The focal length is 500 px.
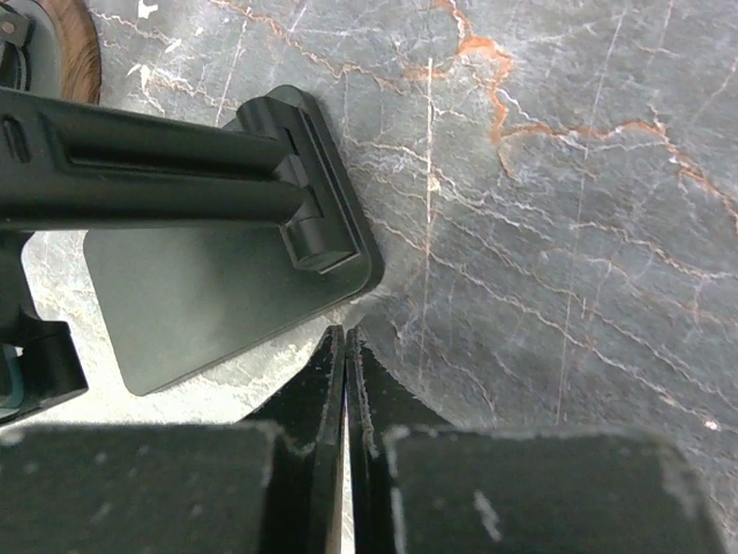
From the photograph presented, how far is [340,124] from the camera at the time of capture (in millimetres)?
155

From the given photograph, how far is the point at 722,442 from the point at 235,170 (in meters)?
0.134

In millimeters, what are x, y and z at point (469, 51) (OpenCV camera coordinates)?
(28, -62, 138)

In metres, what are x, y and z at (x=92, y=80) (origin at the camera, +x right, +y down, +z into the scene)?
(-0.113, -0.081, 0.199)

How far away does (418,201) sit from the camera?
0.476 feet

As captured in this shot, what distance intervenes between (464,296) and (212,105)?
0.112 meters

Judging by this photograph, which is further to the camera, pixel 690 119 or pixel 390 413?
pixel 690 119

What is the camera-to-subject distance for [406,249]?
0.481 feet

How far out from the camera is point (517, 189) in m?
0.134

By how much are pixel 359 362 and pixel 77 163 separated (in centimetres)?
7.1

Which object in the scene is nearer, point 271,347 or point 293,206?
point 293,206

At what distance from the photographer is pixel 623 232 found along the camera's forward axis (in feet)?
0.405

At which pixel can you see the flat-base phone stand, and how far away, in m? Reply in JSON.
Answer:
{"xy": [211, 300], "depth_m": 0.173}

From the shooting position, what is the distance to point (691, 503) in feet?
0.105

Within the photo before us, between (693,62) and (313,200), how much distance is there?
97mm

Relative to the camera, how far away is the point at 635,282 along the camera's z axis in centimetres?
12.2

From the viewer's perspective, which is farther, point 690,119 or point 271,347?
point 271,347

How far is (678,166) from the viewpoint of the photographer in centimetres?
11.8
